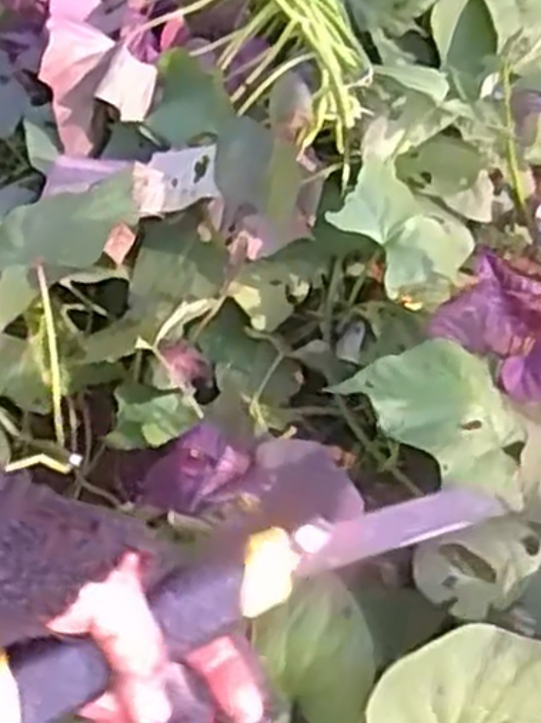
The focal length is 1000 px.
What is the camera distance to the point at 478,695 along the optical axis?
45.5 centimetres

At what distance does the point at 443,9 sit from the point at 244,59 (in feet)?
0.587

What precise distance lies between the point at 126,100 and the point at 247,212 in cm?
12.7

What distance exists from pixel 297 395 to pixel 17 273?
228 millimetres

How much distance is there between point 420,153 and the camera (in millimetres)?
783

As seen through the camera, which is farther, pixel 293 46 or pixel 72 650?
pixel 293 46

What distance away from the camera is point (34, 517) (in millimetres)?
348

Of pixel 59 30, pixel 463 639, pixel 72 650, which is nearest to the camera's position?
pixel 72 650

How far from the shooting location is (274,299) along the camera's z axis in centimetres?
74.6

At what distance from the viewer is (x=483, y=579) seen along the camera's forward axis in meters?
0.511

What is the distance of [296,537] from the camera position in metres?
0.382

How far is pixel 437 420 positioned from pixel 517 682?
0.168 metres

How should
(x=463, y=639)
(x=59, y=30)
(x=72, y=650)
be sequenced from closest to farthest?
(x=72, y=650) < (x=463, y=639) < (x=59, y=30)

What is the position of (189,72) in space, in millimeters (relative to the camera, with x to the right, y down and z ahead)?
(-61, -218, 750)

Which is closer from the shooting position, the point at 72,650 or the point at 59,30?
the point at 72,650

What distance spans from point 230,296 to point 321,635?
32.2cm

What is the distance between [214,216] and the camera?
719mm

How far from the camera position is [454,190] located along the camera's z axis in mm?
768

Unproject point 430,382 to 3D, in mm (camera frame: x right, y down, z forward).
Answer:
(96, 12, 595)

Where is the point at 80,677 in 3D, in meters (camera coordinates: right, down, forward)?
(-0.068, 0.114, 0.372)

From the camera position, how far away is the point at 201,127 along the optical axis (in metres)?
0.743

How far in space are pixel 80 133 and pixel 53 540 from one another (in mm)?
506
